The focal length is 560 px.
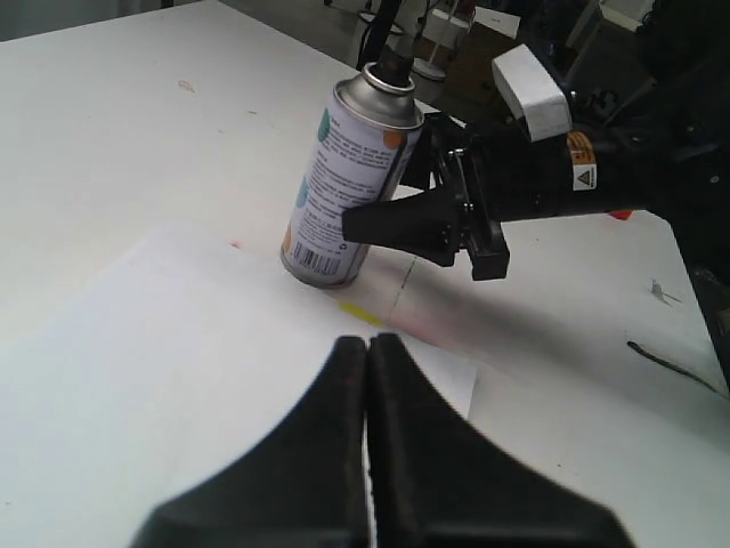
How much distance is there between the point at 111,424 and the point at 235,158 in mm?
275

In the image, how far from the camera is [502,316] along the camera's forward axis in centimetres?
44.4

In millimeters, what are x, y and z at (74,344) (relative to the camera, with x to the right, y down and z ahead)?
(-149, 49, 293)

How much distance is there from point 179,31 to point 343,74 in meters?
0.209

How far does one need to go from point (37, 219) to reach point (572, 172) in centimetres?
32.1

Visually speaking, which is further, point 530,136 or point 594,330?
point 594,330

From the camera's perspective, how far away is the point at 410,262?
45.8 cm

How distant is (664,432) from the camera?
40.3cm

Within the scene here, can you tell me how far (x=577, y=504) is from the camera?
0.059 m

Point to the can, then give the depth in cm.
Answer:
(343, 184), 32.7 cm

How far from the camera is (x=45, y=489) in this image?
234mm

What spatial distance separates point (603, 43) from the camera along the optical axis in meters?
3.084

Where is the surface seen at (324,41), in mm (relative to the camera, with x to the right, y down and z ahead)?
(-228, -1220, 3328)

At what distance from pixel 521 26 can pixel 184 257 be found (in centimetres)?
369.3

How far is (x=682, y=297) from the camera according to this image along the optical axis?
0.583 meters

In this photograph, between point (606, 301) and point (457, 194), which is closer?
point (457, 194)

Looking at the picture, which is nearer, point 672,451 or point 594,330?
point 672,451

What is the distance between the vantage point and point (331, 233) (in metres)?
0.356
